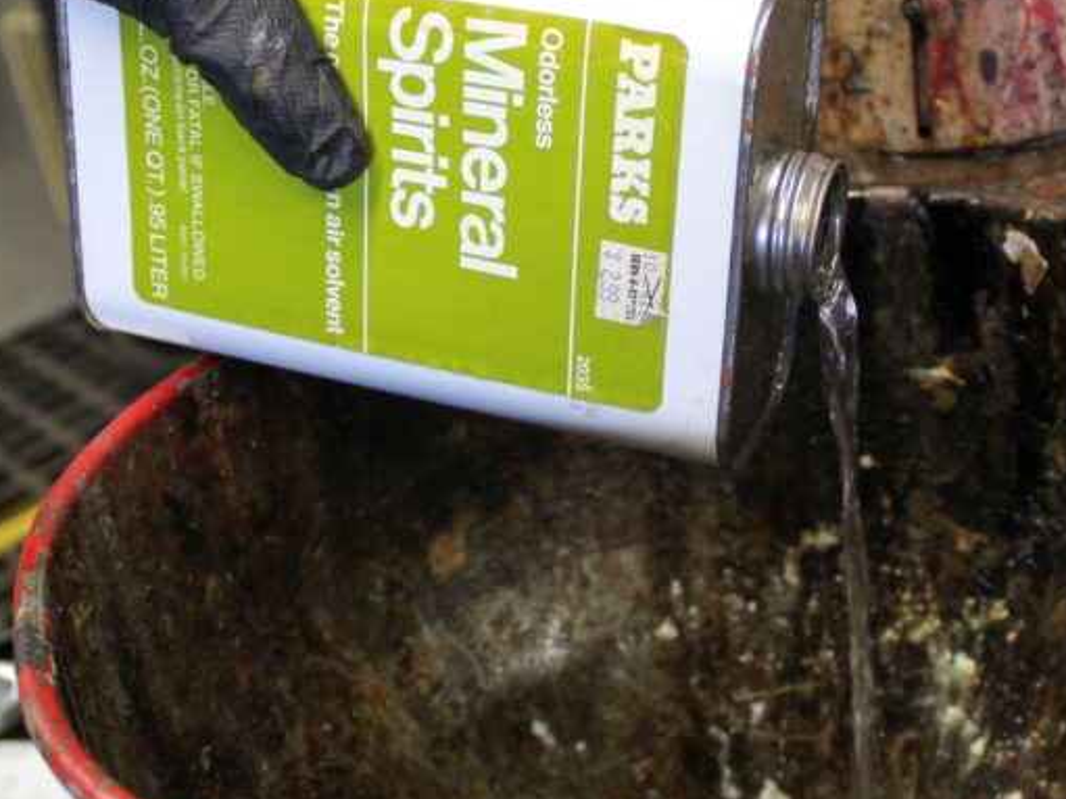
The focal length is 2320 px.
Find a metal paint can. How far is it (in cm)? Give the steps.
Location: (485, 178)
Endpoints: (76, 172), (843, 190)
Size in the image = √((843 − 76)² + (190 − 172)²) = 767 px
Actual size ≈ 18.4 cm
Depth = focal length × actual size / size in the image = 2320 × 18.4 / 767 = 55.7 cm
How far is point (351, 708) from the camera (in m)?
0.662
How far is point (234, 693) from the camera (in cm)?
62.1
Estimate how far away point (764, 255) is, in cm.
54.3
